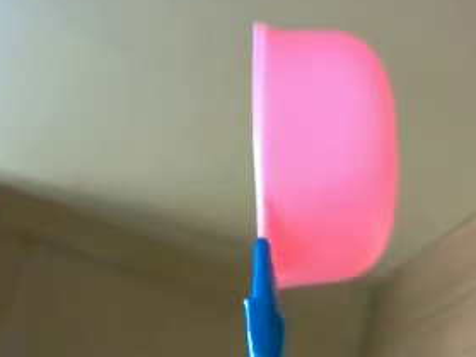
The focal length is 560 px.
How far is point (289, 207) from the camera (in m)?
0.14
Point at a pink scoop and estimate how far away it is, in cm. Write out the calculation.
Pixel: (325, 103)
Endpoints: (325, 31), (325, 282)
Size in the image = 282 - 31 = 251 px
Physical size ~ 6.7 cm
Depth = focal length * physical size / size in the image = 560 * 6.7 / 251 = 14.9 cm
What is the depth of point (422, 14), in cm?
45.0
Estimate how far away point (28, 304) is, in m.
0.90
